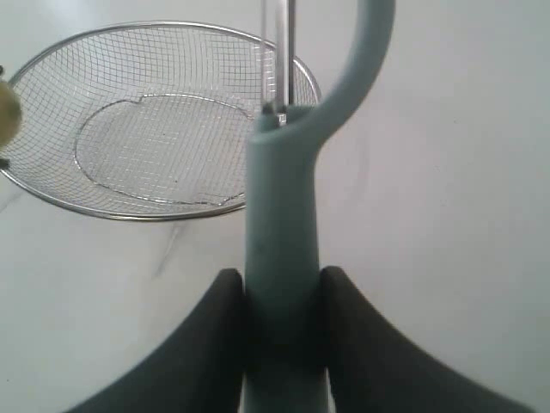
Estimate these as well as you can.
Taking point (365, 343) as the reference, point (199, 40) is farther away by 36.0 cm.
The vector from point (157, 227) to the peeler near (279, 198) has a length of 30.6 cm.
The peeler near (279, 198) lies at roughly 10.2 cm from the camera.
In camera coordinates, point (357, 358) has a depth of 7.4 cm.
